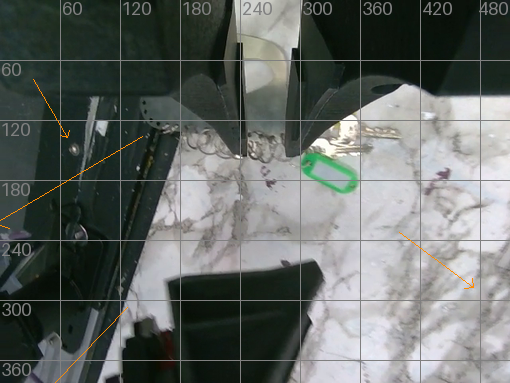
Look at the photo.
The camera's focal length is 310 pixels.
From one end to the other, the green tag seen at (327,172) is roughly 5 centimeters.
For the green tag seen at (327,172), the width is 2 centimeters.
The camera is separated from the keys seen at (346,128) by 25 centimeters.
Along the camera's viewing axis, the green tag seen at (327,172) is 26 centimeters out.
